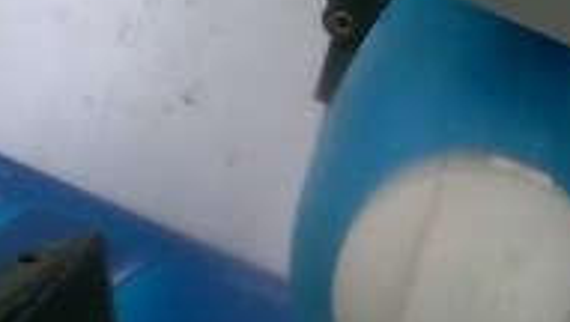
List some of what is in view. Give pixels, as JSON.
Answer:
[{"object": "white cap", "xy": [470, 305]}]

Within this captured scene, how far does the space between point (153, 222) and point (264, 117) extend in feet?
0.300

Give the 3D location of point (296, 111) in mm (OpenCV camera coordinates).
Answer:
(7, -27, 366)

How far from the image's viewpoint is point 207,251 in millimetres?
379

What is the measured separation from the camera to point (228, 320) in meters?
0.310

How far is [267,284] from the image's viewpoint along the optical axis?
36.6 cm

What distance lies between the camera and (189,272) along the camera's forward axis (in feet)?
1.122

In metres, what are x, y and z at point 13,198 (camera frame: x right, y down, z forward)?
(-0.139, 0.020, 0.346)

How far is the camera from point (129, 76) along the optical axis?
37.8cm

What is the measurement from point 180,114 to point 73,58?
68mm

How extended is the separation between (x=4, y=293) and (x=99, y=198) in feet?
1.042

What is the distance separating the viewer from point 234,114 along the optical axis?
373mm

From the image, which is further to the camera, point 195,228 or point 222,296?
point 195,228

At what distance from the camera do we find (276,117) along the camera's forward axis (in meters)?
0.369

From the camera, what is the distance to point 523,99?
106 millimetres

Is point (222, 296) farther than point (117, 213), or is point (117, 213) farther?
point (117, 213)

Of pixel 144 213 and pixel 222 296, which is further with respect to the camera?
pixel 144 213

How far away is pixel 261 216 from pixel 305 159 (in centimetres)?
4.3
